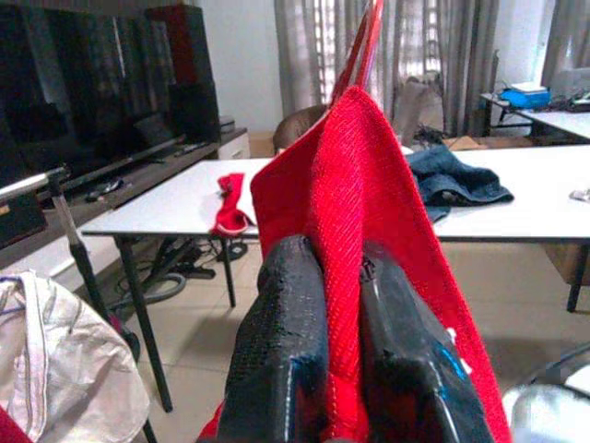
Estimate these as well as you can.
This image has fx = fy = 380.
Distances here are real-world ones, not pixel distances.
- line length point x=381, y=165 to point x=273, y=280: 0.046 meters
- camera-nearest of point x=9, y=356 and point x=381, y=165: point x=381, y=165
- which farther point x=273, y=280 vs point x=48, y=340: point x=48, y=340
